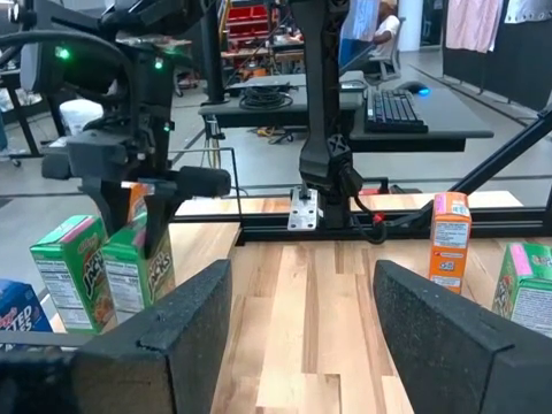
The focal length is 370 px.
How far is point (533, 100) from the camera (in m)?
3.969
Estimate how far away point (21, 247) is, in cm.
246.0
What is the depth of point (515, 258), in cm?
36.6
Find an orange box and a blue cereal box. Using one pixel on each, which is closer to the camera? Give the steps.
Orange box: at (452, 216), depth ≈ 45.6 cm
Blue cereal box: at (2, 308), depth ≈ 30.4 cm
Comparison: 30.4 < 45.6
Closer: blue cereal box
